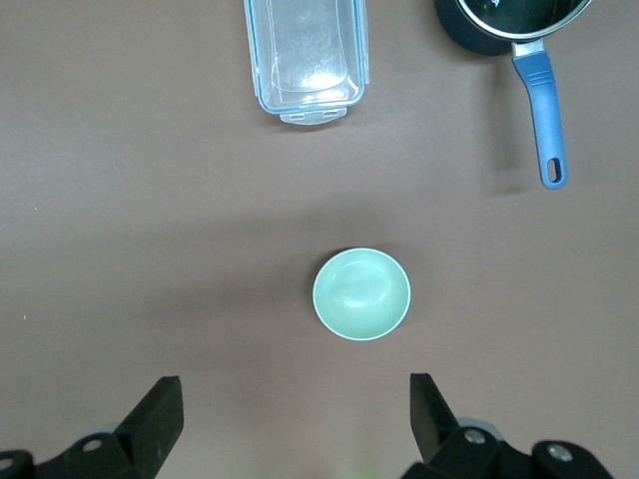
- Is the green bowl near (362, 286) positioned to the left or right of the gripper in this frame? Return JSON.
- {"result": "right"}
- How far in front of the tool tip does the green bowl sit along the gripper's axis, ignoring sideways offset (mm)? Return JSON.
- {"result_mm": 416}
